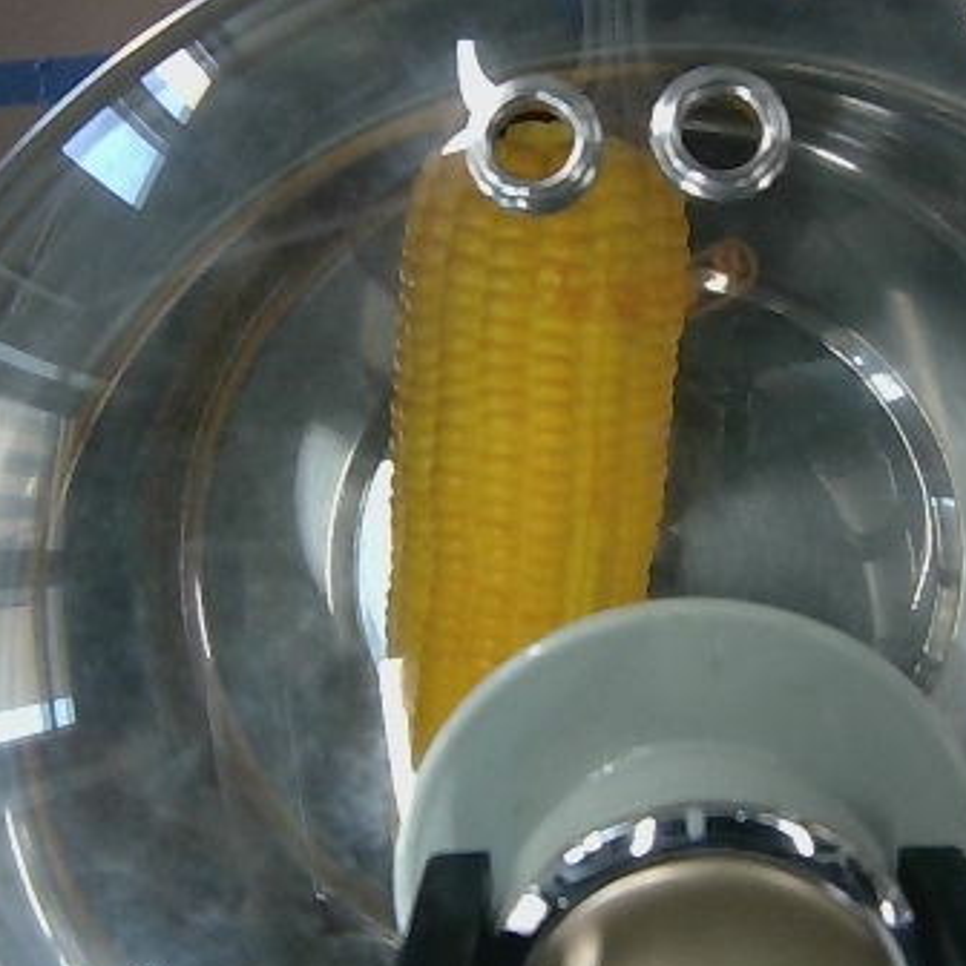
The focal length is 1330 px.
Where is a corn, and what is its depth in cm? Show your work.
Location: (539, 317)
Opposite edges: (396, 438), (665, 457)
Size in the image = √((665 - 396)² + (457 - 438)²) = 270 px
Real size ≈ 4.8 cm
Distance from the camera = focal length × real size / size in the image = 1330 × 4.8 / 270 = 23.6 cm
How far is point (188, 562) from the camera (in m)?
0.242
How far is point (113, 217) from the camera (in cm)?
17.5
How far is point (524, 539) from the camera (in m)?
0.227
